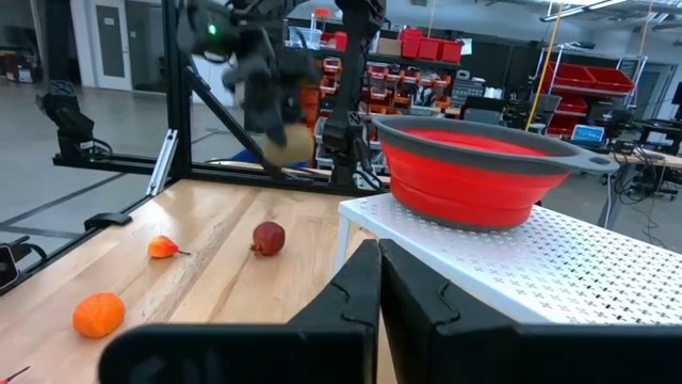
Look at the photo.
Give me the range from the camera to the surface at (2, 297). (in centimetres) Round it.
36
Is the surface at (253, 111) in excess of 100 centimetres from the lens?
No.
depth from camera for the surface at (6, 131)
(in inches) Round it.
151
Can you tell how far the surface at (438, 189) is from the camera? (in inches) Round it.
12
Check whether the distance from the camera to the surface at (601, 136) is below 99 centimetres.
No.
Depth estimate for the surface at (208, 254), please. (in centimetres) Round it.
49
